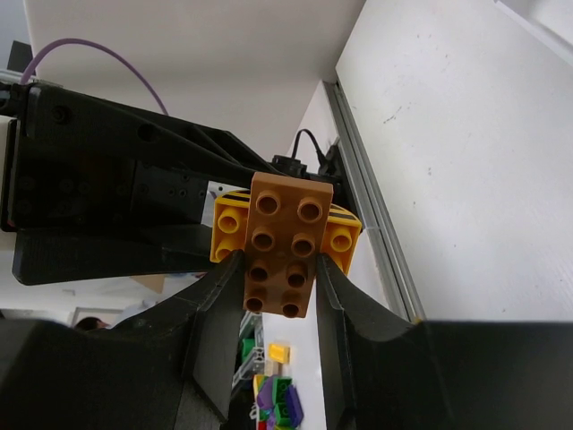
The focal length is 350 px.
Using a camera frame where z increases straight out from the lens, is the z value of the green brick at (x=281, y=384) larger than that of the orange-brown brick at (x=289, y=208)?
Yes
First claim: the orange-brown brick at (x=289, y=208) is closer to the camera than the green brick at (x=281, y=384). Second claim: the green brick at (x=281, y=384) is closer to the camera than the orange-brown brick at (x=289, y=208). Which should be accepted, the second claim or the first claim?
The first claim
